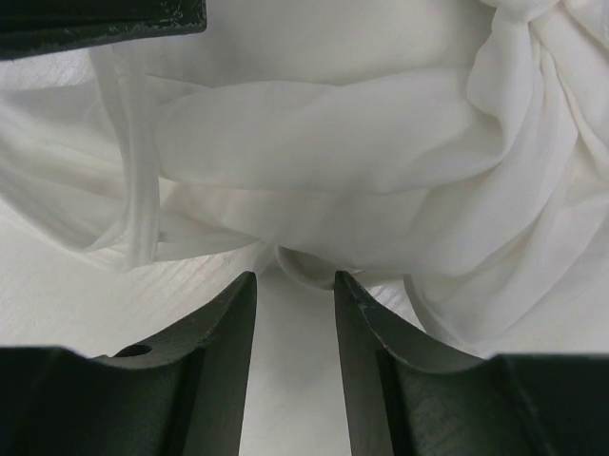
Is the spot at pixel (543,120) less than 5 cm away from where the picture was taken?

No.

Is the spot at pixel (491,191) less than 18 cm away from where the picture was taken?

Yes.

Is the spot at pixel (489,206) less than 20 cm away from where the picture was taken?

Yes.

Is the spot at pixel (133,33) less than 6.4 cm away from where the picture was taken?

No.

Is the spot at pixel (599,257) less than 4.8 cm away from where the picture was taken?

No.

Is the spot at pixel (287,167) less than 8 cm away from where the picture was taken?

No.

